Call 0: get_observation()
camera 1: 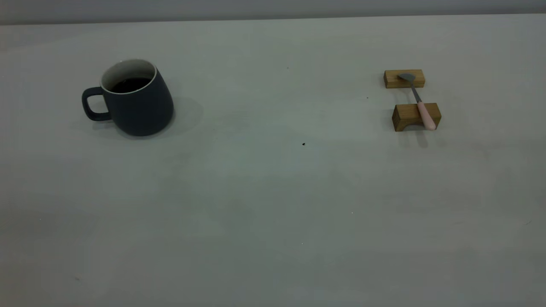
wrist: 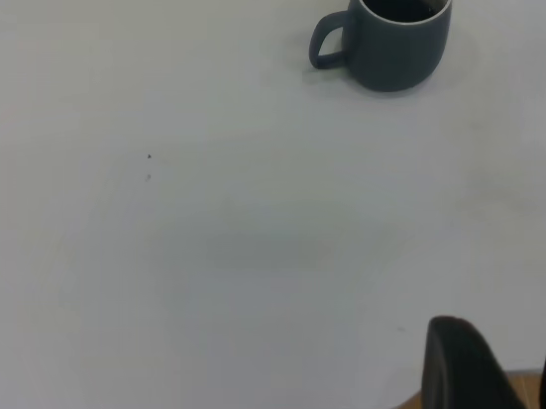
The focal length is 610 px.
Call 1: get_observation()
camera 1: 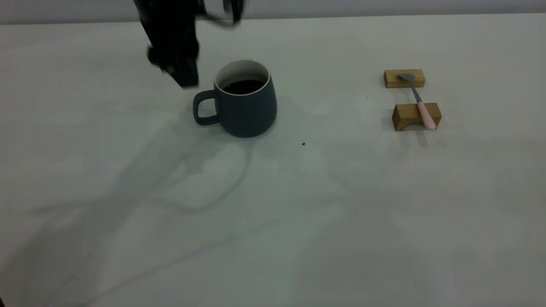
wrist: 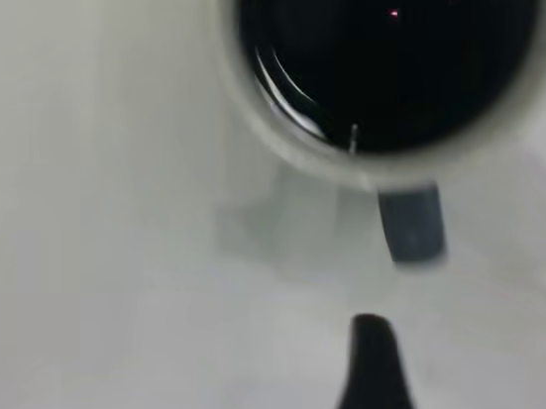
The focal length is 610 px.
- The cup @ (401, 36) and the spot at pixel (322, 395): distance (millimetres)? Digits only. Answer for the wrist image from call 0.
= 297
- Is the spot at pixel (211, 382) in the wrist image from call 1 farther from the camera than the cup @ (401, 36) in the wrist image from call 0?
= no
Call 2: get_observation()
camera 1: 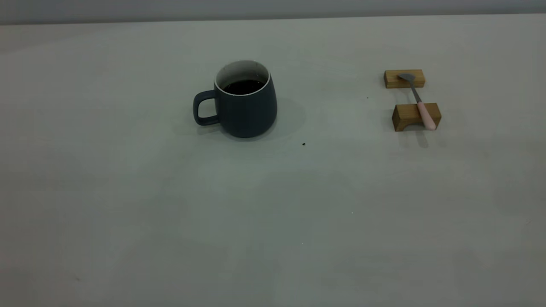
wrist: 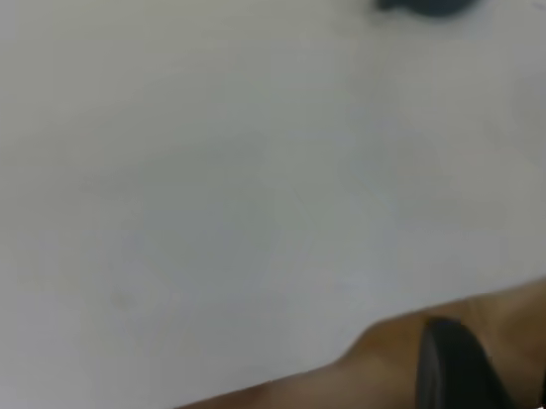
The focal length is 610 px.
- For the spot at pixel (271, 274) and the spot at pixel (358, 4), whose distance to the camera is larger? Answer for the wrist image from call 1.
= spot at pixel (271, 274)
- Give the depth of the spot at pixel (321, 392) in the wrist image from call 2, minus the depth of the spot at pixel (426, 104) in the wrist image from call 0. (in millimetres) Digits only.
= -79
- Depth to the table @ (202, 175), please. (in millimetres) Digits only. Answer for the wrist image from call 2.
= 538
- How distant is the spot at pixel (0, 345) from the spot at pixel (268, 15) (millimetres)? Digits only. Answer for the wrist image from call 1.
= 207
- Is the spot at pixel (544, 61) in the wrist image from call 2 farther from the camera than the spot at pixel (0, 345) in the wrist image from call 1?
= yes
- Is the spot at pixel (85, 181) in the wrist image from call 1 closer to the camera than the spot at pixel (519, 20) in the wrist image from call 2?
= yes
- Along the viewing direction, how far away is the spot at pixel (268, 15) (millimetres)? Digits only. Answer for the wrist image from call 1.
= 231
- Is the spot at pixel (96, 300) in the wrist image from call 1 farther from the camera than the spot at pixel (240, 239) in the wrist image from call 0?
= no
